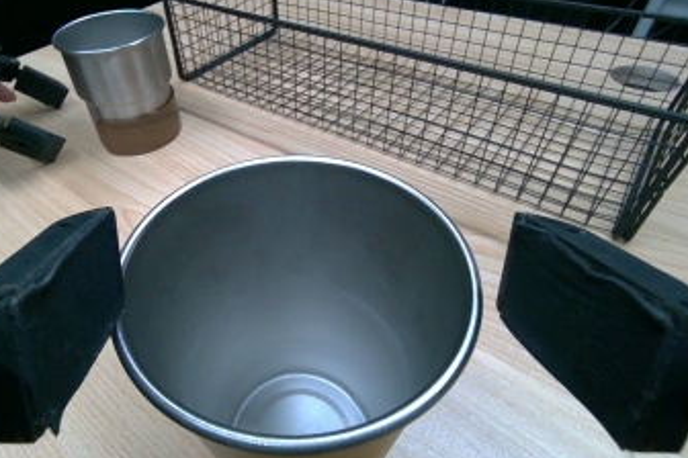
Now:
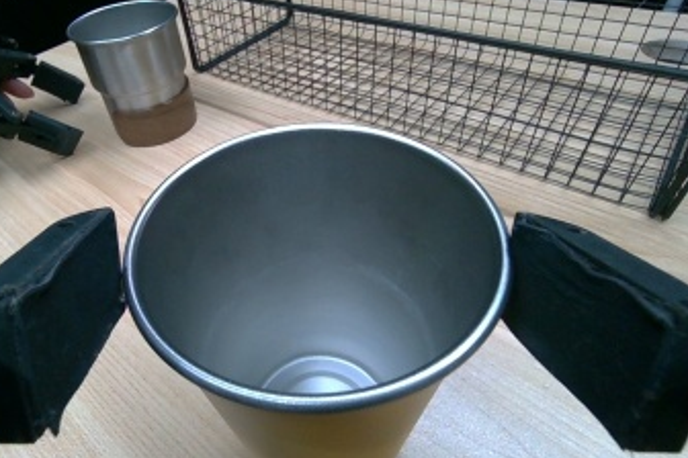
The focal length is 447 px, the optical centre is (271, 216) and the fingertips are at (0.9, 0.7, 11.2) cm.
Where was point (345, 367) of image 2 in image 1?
[325, 385]
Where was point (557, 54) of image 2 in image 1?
[530, 83]
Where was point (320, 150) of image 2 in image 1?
[310, 181]
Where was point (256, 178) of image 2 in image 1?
[247, 206]
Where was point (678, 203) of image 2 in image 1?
[639, 227]
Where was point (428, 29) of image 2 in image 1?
[410, 53]
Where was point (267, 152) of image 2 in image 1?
[258, 180]
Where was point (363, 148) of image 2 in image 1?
[350, 182]
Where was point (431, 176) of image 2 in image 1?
[412, 214]
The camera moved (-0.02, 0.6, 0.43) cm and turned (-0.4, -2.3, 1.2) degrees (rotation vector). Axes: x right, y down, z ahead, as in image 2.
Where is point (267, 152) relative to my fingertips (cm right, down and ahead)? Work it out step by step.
In image 1: (258, 180)
Lens distortion: small
Corrected for the turn = (258, 180) rotated by (0.4, 2.3, -1.2) degrees = (275, 177)
Disparity in y = 177 - 152 = 25 px
Pixels from centre = 177 - 216 = -39 px
Depth = (focal length · move down - pixels from centre · move ahead) / disparity = (447 · 0.6 - (-39) · 0.43) / 25 = (268.2 - (-16.77)) / 25 = 284.97 / 25 = 11.4 cm
Right of the camera = (x - centre x) · depth / focal length = (267 - 271) · 11.4 / 447 = -0.1 cm
Down from the camera = (y - centre y) · depth / focal length = (152 - 216) · 11.4 / 447 = -1.6 cm
Offset = (right, down, depth) - fingertips = (-0.1, -1.6, 11.4) - (0.9, 0.7, 11.2) = (-1.0, -2.3, 0.2) cm
Between the fingers? no
